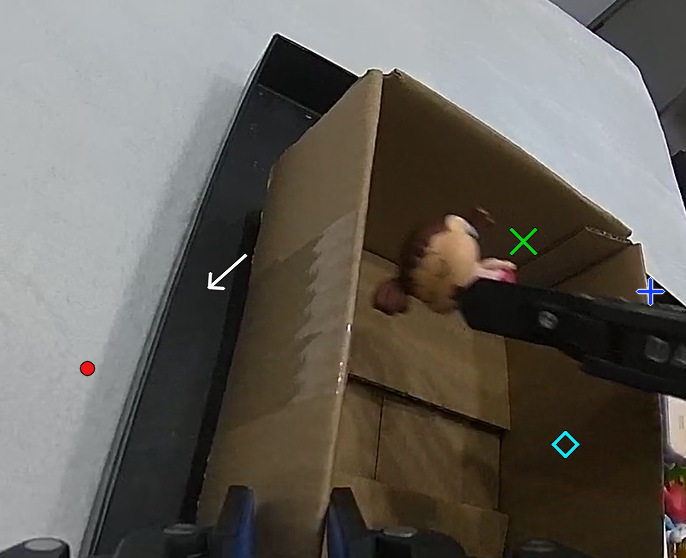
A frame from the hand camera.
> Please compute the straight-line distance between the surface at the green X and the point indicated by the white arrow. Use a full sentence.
From the surface at the green X to the point indicated by the white arrow it is 14.4 cm.
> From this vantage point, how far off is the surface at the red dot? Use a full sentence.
Along the camera's viewing axis, the surface at the red dot is 22.3 cm out.
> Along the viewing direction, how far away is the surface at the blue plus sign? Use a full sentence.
The camera sees the surface at the blue plus sign at a depth of 42.1 cm.
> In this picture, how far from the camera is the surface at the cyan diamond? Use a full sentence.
The distance from the camera to the surface at the cyan diamond is 26.0 cm.
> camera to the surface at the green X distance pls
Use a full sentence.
The surface at the green X sits 28.9 cm from the camera.
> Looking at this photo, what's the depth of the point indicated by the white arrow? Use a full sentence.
In this image, the depth of the point indicated by the white arrow is roughly 26.4 cm.
